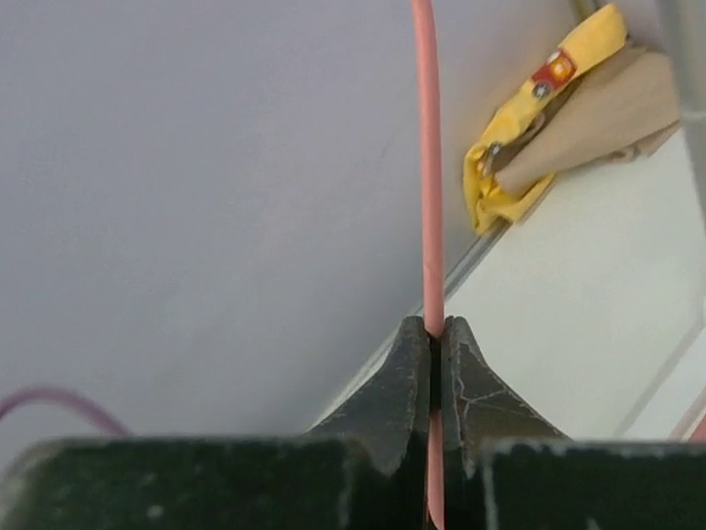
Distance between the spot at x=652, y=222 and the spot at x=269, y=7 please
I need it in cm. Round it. Just about 42 centimeters.
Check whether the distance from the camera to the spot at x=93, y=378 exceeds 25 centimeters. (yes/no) yes
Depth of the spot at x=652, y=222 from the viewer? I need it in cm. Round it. 57 centimeters, roughly.
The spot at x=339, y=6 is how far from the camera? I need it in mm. I'd estimate 556 millimeters.
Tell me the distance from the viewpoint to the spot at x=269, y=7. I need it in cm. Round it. Approximately 52 centimeters.
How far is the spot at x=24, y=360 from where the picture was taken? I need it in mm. About 541 millimeters from the camera.
